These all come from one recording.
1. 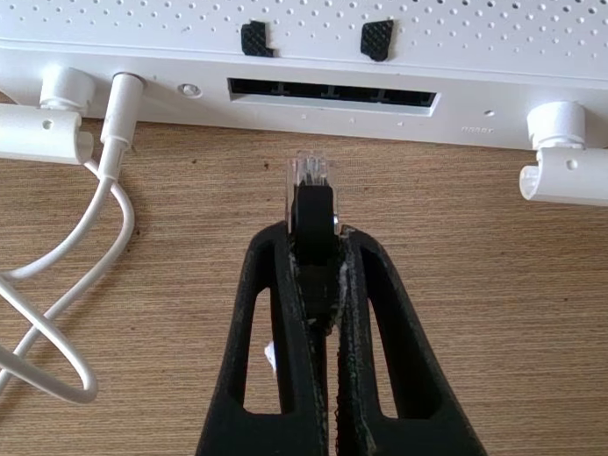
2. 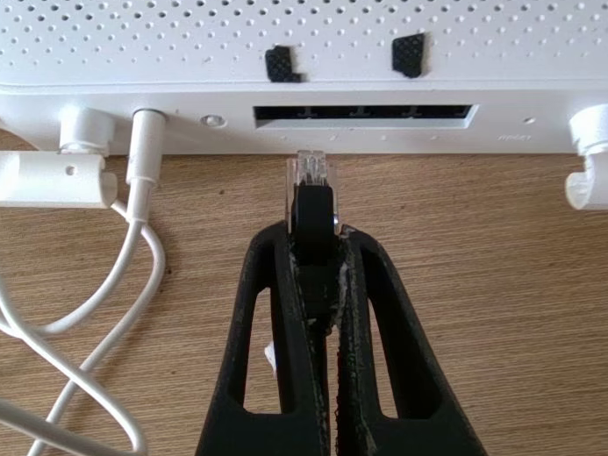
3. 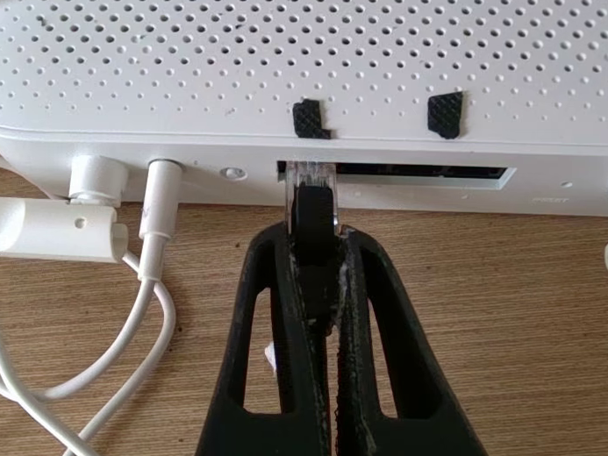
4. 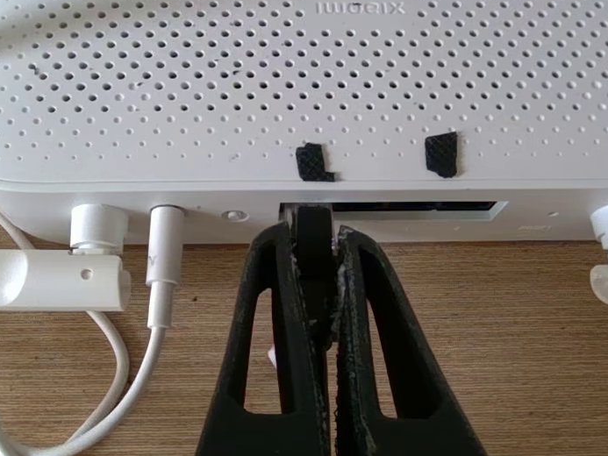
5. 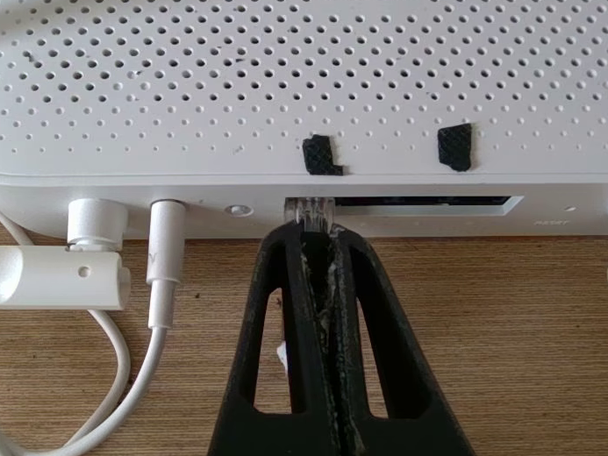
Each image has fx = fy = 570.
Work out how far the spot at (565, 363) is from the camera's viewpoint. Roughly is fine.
The depth is 15 centimetres.

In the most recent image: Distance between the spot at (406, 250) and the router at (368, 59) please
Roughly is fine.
I get 5 centimetres.

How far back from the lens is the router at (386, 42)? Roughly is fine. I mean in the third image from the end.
About 14 centimetres from the camera.

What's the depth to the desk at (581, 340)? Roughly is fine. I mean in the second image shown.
It's 15 centimetres away.

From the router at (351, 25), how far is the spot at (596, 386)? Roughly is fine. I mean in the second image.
Just about 11 centimetres.

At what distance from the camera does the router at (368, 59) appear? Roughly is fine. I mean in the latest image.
Estimated at 14 centimetres.

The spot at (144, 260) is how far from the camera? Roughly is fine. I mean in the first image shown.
Its depth is about 16 centimetres.

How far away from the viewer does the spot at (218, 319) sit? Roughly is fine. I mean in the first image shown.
Roughly 16 centimetres.

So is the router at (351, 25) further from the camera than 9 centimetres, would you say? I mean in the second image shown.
Yes.

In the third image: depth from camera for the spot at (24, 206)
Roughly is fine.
Looks like 13 centimetres.

